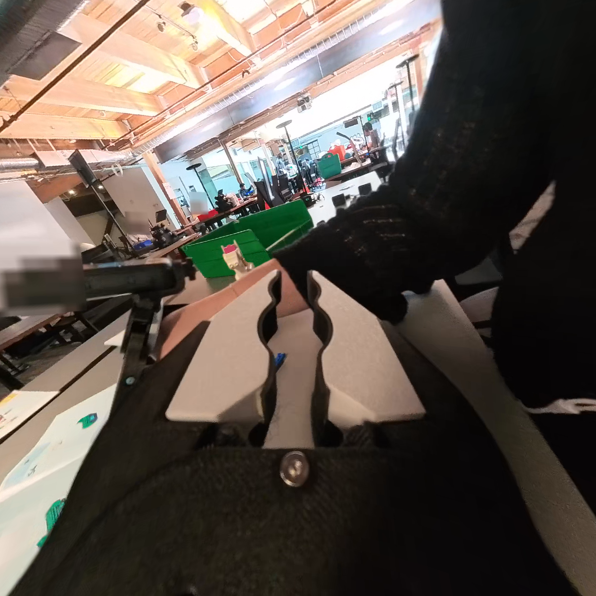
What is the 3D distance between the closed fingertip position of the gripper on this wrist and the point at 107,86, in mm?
6852

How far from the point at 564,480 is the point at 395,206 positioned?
22.1 centimetres

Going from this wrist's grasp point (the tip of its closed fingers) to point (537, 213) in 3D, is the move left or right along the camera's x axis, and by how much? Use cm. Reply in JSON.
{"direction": "right", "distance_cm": 35.4}

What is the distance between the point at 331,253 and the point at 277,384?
0.138 m

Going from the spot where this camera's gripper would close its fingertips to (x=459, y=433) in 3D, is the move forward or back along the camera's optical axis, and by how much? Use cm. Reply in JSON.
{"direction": "back", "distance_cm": 9.2}

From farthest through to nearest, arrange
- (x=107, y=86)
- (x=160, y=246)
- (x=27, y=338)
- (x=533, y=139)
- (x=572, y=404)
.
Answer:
(x=107, y=86) > (x=160, y=246) > (x=27, y=338) > (x=533, y=139) > (x=572, y=404)

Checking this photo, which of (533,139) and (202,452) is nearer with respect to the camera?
(202,452)

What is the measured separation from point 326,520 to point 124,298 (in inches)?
96.91

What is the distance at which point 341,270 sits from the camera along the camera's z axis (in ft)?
0.752

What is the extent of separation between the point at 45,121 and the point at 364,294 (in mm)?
7148

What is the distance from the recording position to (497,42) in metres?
0.159

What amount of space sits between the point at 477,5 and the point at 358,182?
7.498ft

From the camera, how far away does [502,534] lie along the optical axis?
43 mm

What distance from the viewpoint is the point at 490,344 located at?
0.673 feet

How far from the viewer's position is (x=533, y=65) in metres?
0.151

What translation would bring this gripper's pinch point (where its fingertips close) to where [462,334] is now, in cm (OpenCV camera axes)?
(14.4, 4.7, 6.7)

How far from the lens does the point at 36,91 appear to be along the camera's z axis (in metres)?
3.503

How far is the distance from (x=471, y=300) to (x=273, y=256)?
0.775 ft

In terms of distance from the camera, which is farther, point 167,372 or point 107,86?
point 107,86

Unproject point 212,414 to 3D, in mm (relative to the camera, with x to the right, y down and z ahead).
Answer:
(-22, 30, 64)

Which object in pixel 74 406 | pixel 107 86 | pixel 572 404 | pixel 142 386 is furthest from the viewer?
pixel 107 86

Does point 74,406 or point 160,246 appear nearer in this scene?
point 74,406

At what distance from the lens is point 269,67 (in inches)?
189.25

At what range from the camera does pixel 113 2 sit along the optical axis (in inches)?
122.84

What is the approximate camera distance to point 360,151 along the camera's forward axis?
15.301 ft

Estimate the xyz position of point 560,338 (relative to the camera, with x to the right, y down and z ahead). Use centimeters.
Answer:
(15.0, 2.3, 14.3)

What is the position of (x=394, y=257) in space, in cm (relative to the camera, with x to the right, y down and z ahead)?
(9.1, -3.8, 23.7)
